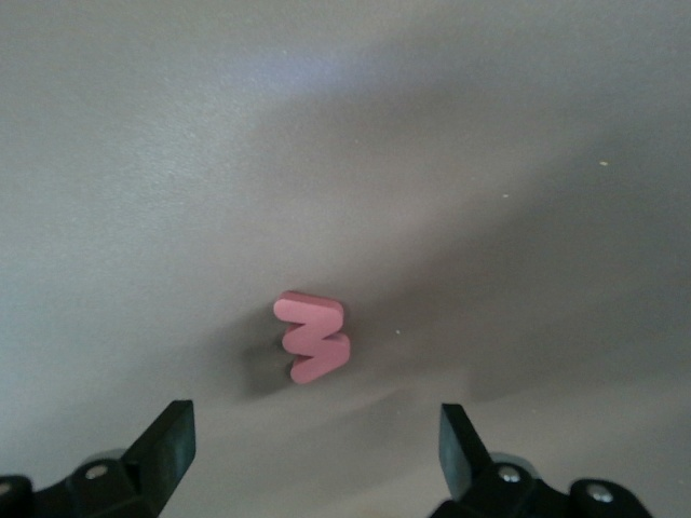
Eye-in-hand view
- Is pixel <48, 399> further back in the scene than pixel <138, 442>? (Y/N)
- Y
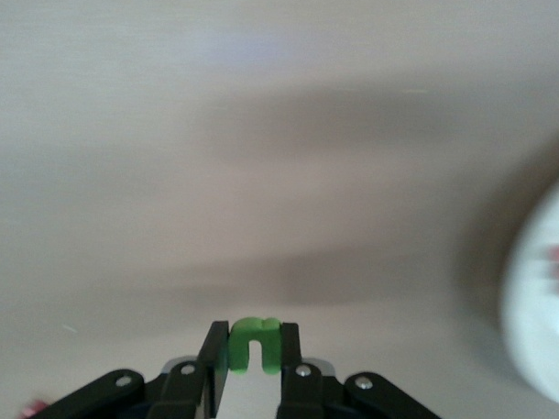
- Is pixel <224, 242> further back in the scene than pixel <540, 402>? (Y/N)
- N
